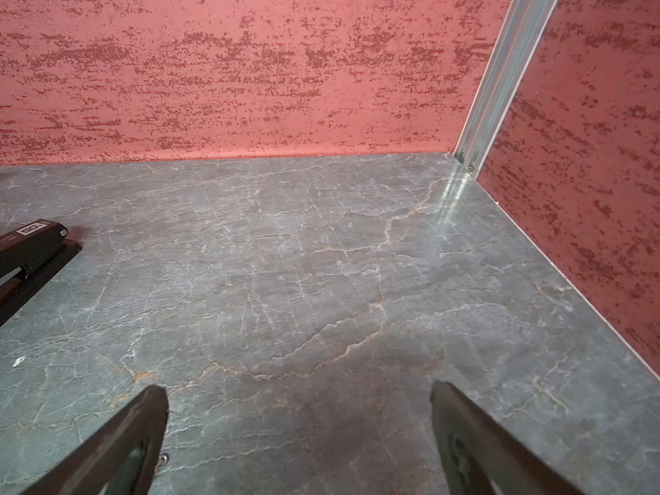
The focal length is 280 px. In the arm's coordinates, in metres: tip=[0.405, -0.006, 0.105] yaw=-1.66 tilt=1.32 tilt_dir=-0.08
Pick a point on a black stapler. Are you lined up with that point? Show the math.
Black stapler: pixel (36, 250)
Where the gripper would land if lowered vertically: (300, 473)
Gap right in the picture: about -0.230 m
Gap up in the picture: about 0.140 m
Picture right, in the arm's axes = (cos(yaw), sin(yaw)) = (cos(-1.66), sin(-1.66)) = (-0.089, -0.996)
Picture up, in the arm's axes = (-sin(yaw), cos(yaw)) = (0.996, -0.089)
Move = gap right * picture right + gap up * picture up = -0.230 * (-0.089, -0.996) + 0.140 * (0.996, -0.089) = (0.160, 0.217) m
New position = tip + move = (0.405, -0.006) + (0.160, 0.217) = (0.565, 0.211) m
Distance to move = sqrt(0.160^2 + 0.217^2) = 0.270 m
Lined up (within 0.02 m)? 0.270 >= 0.02, so no
